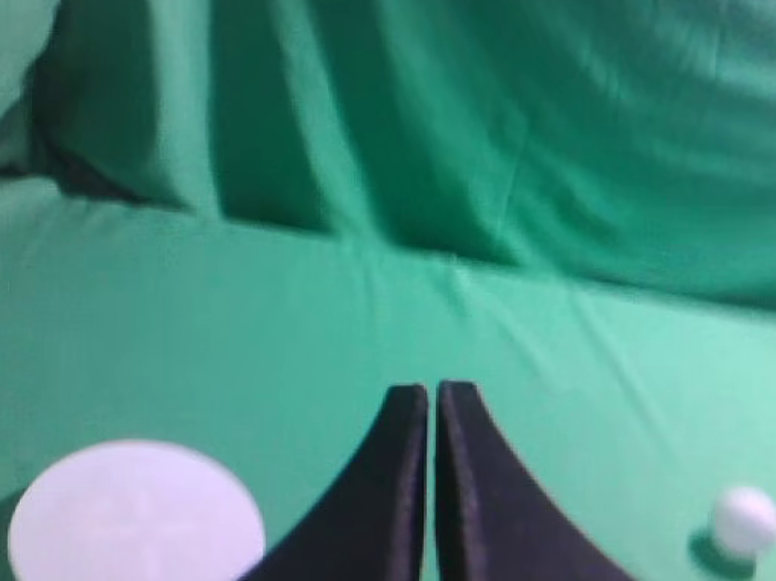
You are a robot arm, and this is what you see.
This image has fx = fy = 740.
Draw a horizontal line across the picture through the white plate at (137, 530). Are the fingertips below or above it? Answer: above
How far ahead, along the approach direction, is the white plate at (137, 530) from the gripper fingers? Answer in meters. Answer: approx. 0.191 meters
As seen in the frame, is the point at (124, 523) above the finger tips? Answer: no
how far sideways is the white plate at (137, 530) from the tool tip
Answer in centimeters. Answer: left 14.3 centimeters
